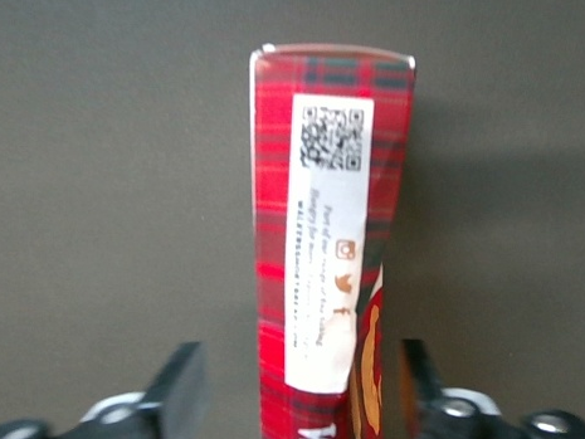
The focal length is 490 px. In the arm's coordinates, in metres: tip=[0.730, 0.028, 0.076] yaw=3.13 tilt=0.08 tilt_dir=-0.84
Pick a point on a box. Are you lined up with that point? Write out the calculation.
Box: at (330, 204)
Going straight down, the gripper lands at: (296, 353)
Gap right in the picture ≈ 0.014 m
Gap up in the picture ≈ 0.054 m
Picture right, in the arm's axes = (cos(yaw), sin(yaw)) = (cos(3.13), sin(3.13)) = (-1.000, 0.012)
Picture up, in the arm's axes = (-sin(yaw), cos(yaw)) = (-0.012, -1.000)
Move = gap right * picture right + gap up * picture up = 0.014 * (-1.000, 0.012) + 0.054 * (-0.012, -1.000) = (-0.015, -0.054) m
Target = tip + move = (0.730, 0.028) + (-0.015, -0.054) = (0.715, -0.026) m
Distance to move = sqrt((-0.015)^2 + (-0.054)^2) = 0.056 m
Lined up (within 0.02 m)? 0.056 >= 0.02, so no
